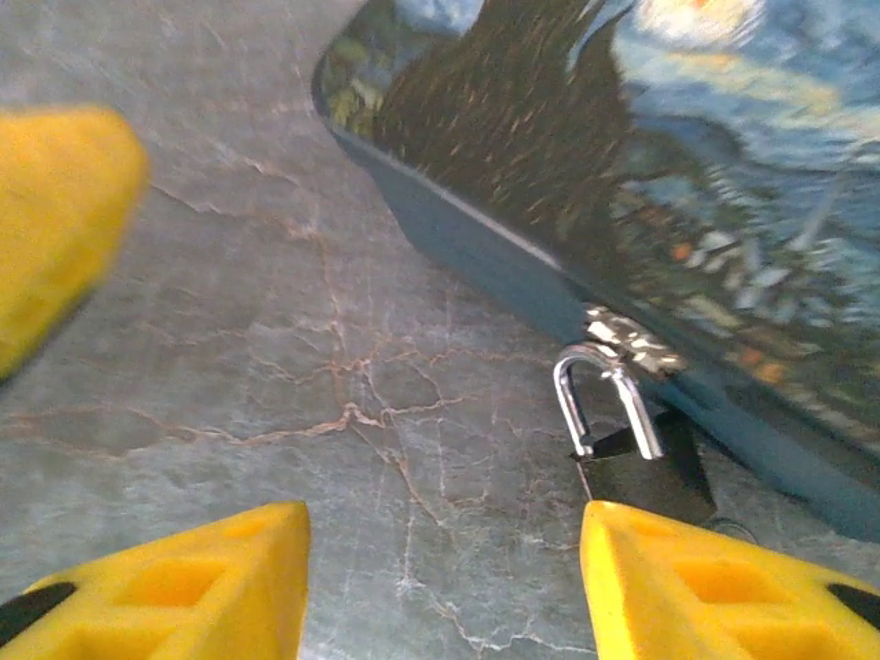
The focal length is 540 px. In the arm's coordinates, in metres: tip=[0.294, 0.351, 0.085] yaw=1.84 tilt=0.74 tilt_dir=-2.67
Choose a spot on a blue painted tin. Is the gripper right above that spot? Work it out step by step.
Blue painted tin: pixel (550, 179)
Going straight down, the gripper lands at: (488, 504)
Gap right in the image: about 0.021 m
Gap up in the image: about 0.061 m
Image right, in the arm's axes = (cos(yaw), sin(yaw)) = (cos(1.84), sin(1.84)) = (-0.266, 0.964)
Image up, in the arm's axes = (-sin(yaw), cos(yaw)) = (-0.964, -0.266)
Move = gap right * image right + gap up * image up = 0.021 * (-0.266, 0.964) + 0.061 * (-0.964, -0.266) = (-0.064, 0.004) m
Target = tip + move = (0.294, 0.351) + (-0.064, 0.004) = (0.230, 0.355) m
Length of the move = sqrt((-0.064)^2 + 0.004^2) = 0.064 m
Lined up (within 0.02 m)? 0.064 >= 0.02, so no
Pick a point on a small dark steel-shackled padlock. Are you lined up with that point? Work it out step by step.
Small dark steel-shackled padlock: pixel (646, 475)
Going straight down, the gripper lands at: (488, 504)
Gap right in the image: about 0.043 m
Gap up in the image: about 0.008 m
Image right, in the arm's axes = (cos(yaw), sin(yaw)) = (cos(1.84), sin(1.84)) = (-0.266, 0.964)
Image up, in the arm's axes = (-sin(yaw), cos(yaw)) = (-0.964, -0.266)
Move = gap right * image right + gap up * image up = 0.043 * (-0.266, 0.964) + 0.008 * (-0.964, -0.266) = (-0.019, 0.039) m
Target = tip + move = (0.294, 0.351) + (-0.019, 0.039) = (0.275, 0.390) m
Length of the move = sqrt((-0.019)^2 + 0.039^2) = 0.043 m
Lined up (within 0.02 m)? 0.043 >= 0.02, so no
